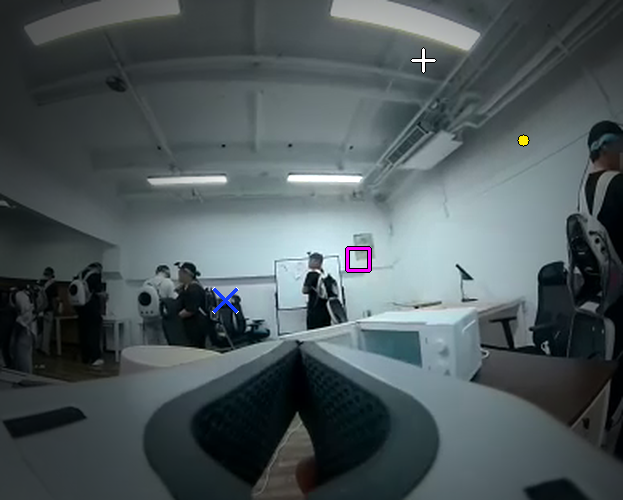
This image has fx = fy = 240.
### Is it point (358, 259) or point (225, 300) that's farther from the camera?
It's point (358, 259).

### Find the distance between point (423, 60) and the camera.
2.22 metres, roughly.

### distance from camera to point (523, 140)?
Somewhere near 2.14 metres.

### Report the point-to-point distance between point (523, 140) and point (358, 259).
I'd say 3.61 metres.

